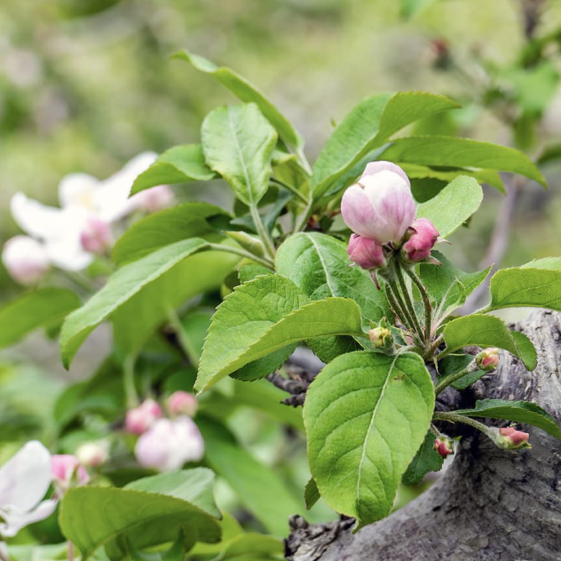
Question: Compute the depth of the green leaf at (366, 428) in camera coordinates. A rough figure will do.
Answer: 16 inches

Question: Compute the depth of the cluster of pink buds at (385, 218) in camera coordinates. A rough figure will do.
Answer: 16 inches

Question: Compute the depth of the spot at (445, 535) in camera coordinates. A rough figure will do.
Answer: 17 inches

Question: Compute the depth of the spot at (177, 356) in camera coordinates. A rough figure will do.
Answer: 26 inches

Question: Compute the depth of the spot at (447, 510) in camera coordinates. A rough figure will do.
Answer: 18 inches

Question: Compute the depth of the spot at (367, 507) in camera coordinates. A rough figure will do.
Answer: 16 inches

